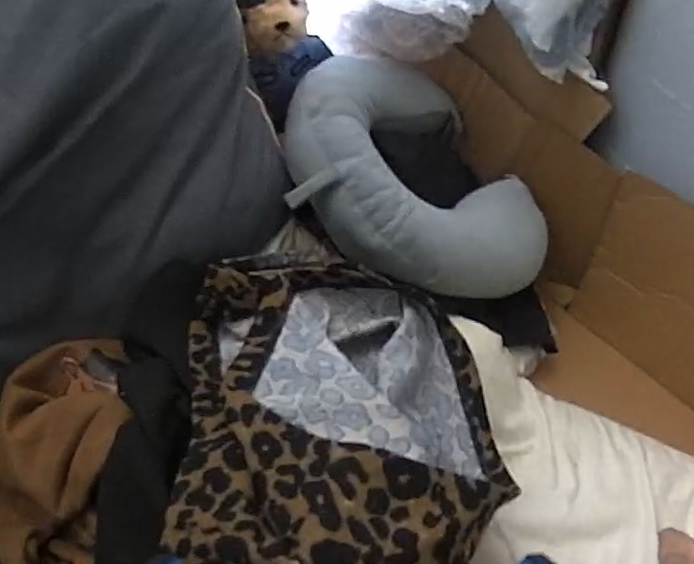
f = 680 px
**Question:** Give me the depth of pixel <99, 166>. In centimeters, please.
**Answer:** Approx. 38.5 cm

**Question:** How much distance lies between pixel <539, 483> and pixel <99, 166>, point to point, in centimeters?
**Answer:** Approx. 42.5 cm

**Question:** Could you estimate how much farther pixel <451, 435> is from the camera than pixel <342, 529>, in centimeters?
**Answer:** Approx. 7.9 cm

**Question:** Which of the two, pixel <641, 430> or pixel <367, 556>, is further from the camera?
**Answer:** Pixel <641, 430>

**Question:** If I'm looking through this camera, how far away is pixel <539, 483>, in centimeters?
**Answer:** Approx. 54.6 cm

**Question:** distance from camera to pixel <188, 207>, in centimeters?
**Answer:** Approx. 44.7 cm

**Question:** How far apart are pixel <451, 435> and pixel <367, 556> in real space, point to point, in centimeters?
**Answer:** Approx. 11.0 cm

